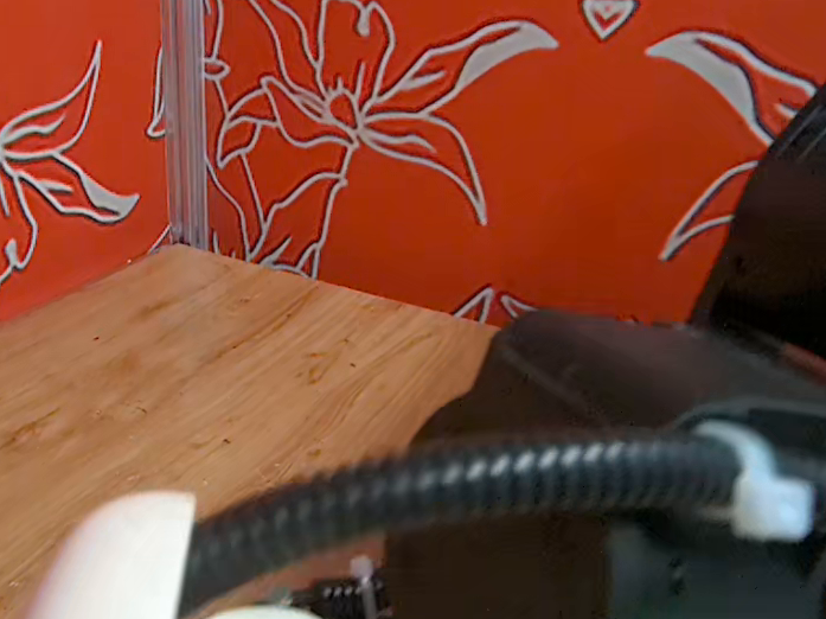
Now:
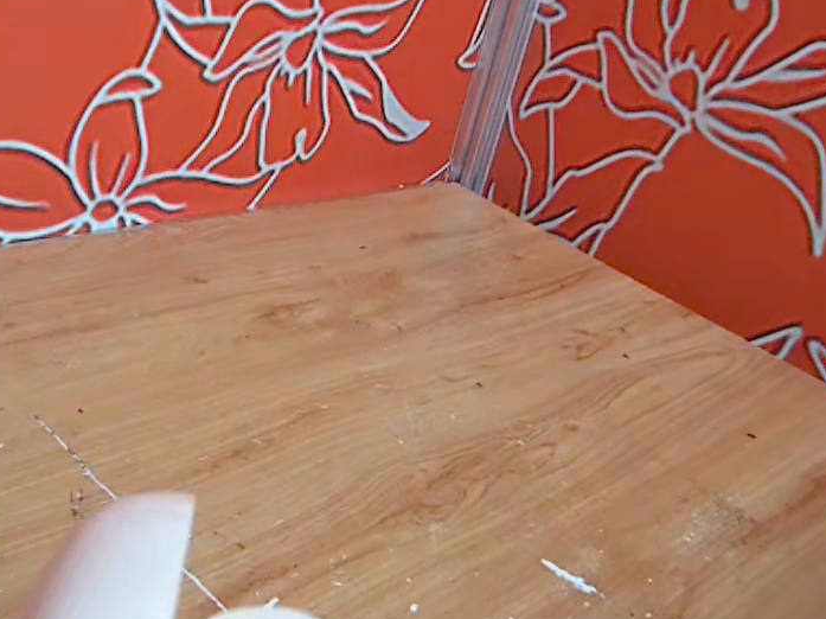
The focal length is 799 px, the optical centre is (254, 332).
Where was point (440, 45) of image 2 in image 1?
[124, 123]
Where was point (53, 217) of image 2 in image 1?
out of view
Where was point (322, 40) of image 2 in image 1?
[4, 152]
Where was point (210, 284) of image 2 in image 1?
out of view
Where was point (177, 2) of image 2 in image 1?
out of view
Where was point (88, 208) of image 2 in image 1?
out of view
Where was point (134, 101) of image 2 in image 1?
out of view
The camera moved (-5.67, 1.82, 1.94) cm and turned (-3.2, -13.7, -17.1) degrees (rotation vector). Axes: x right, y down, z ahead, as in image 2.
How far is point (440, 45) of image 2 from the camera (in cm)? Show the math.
Match in image 1: (124, 123)
Lens distortion: small, but non-square pixels can throw off triangulation
Estimated depth ≈ 83.6 cm
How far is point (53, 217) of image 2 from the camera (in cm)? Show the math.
Match in image 1: out of view, so can't triangulate
Estimated depth ≈ 65.6 cm
